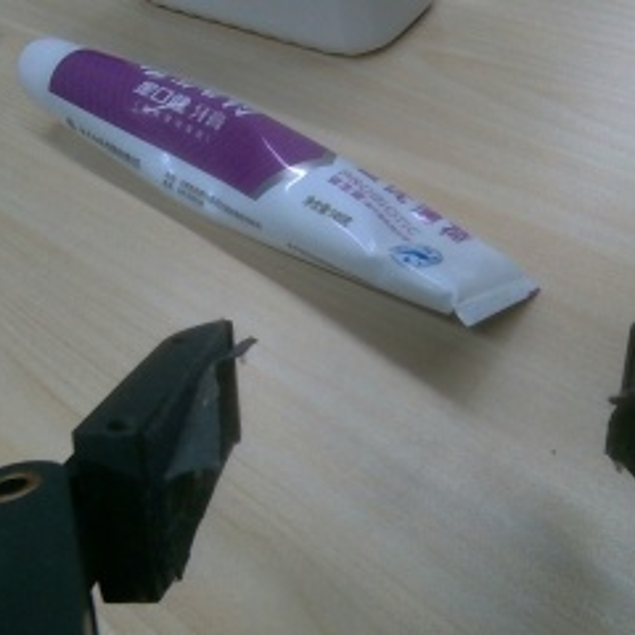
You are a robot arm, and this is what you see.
Sliding the camera sideways to centre the toothpaste tube, which way should it move, right or left?
1) left
2) right
1
If you stood in front of the camera, facing it, which way, left or right, would you turn your head to look straight at the toothpaste tube?
1) left
2) right
2
